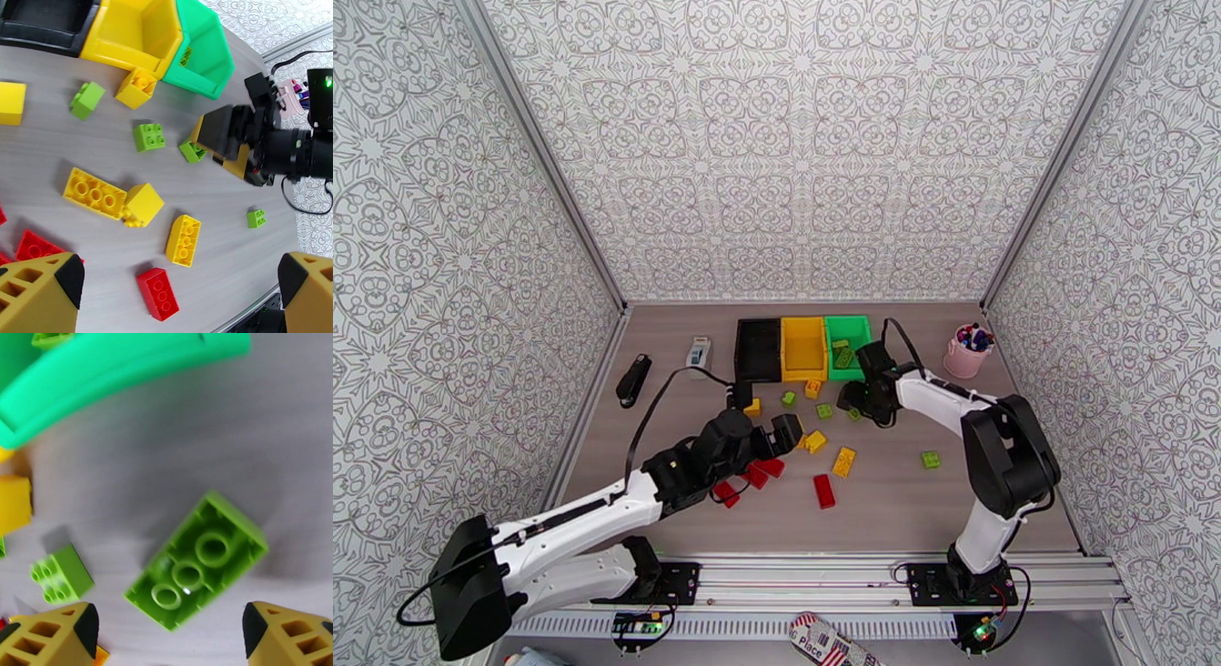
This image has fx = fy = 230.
I need the distance between the fingertips and the lime brick at (197, 569). 0.023 m
